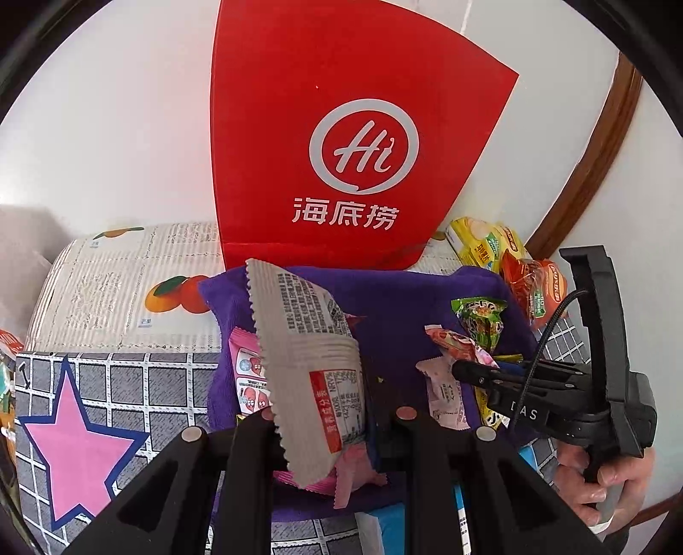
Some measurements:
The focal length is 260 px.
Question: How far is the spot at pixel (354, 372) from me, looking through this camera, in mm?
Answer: 86 millimeters, roughly.

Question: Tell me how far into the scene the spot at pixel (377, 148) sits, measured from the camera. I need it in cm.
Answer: Depth: 17.2 centimeters.

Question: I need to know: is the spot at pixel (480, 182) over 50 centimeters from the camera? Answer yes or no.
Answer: no

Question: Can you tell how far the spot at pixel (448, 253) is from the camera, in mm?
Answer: About 384 millimeters from the camera.

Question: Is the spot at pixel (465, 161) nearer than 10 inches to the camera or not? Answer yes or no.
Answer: yes

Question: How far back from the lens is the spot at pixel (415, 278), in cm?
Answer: It's 27.7 centimeters away.

